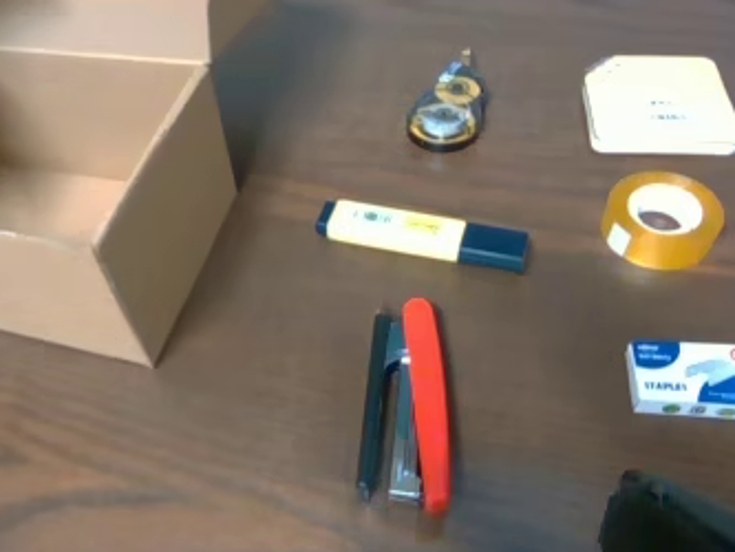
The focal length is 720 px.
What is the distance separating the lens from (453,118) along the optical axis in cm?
46.7

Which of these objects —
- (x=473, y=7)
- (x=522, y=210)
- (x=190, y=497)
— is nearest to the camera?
(x=190, y=497)

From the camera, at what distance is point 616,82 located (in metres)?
0.48

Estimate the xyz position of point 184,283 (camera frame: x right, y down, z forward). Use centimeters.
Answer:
(-10.3, 0.4, 39.1)

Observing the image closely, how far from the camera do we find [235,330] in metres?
0.39

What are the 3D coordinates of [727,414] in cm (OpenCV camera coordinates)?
(15.7, 6.1, 34.7)

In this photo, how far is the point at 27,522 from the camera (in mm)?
321

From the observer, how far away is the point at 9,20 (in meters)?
0.42

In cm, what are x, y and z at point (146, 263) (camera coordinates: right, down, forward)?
(-10.9, -0.6, 34.0)

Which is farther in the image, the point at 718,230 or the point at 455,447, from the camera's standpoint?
the point at 718,230

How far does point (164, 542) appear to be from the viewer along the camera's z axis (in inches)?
12.45

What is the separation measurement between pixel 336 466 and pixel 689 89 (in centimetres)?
32.2

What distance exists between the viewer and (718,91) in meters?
0.47

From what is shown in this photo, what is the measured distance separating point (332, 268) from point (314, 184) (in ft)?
0.23

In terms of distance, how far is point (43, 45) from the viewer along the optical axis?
39.8 centimetres

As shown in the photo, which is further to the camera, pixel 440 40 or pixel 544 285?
pixel 440 40

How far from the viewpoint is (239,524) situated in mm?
321

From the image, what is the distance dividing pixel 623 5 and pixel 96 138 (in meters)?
0.39

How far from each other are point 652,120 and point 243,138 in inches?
9.97

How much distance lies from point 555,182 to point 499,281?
8.3 cm

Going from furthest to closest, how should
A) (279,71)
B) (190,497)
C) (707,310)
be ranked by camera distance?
(279,71)
(707,310)
(190,497)

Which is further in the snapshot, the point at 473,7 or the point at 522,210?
the point at 473,7

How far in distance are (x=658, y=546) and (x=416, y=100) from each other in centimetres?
43.4
